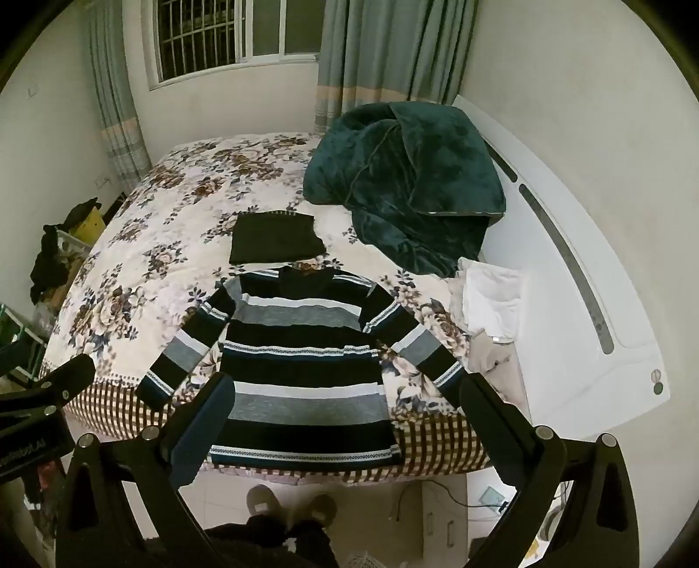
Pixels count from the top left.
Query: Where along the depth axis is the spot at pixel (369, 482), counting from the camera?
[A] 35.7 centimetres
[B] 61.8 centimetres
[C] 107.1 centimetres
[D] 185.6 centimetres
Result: B
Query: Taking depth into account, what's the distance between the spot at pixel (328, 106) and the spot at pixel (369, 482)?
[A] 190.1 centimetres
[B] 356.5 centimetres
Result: A
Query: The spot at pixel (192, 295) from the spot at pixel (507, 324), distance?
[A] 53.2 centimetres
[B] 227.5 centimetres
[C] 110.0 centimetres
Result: C
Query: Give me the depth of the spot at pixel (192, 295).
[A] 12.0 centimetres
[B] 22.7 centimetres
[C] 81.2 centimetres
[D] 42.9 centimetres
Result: C
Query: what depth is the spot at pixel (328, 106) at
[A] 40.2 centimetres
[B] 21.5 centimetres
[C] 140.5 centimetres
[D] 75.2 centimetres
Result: C
